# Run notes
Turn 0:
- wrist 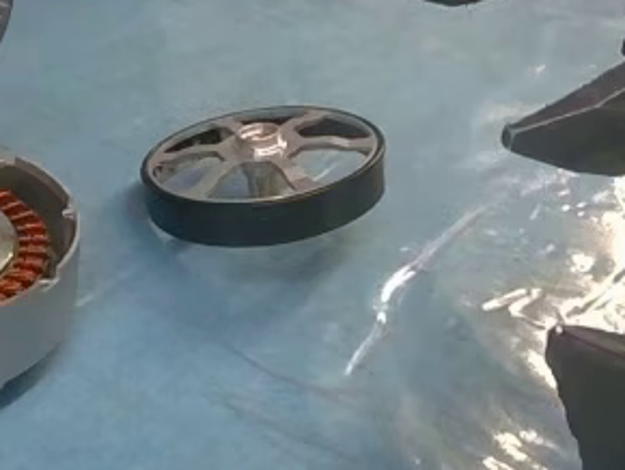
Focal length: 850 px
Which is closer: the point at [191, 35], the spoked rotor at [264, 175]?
the spoked rotor at [264, 175]
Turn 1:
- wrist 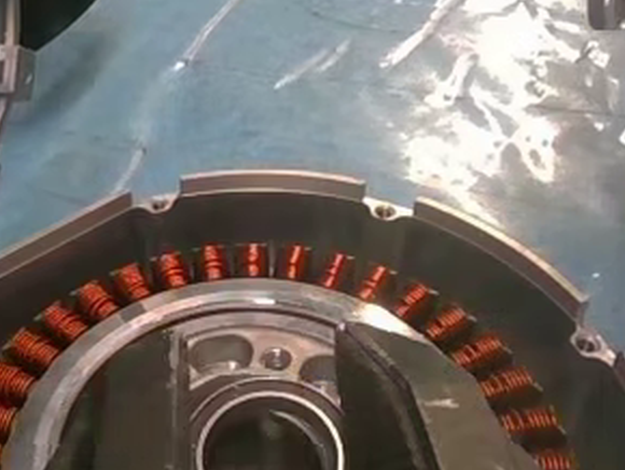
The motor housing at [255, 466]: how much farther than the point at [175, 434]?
27 millimeters
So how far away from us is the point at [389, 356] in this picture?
90 millimeters
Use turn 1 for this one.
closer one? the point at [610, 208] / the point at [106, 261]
the point at [106, 261]
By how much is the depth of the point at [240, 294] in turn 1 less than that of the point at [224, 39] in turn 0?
352 millimeters
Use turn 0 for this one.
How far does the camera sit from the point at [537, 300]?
296 millimeters
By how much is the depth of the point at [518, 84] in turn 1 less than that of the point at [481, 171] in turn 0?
157 millimeters
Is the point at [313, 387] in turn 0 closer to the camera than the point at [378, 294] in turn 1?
nope
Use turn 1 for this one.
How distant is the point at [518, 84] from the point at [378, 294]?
117 millimeters
